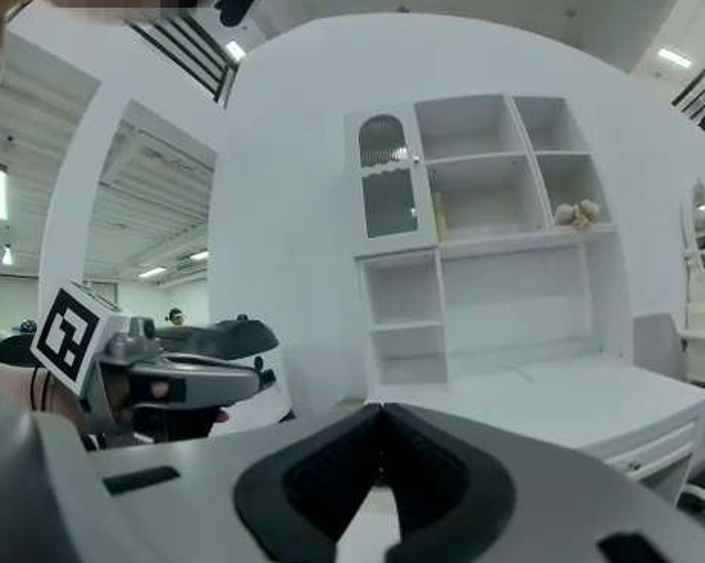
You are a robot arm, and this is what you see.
**Can you see a desk?**
Yes

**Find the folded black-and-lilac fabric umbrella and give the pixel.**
No folded black-and-lilac fabric umbrella in view

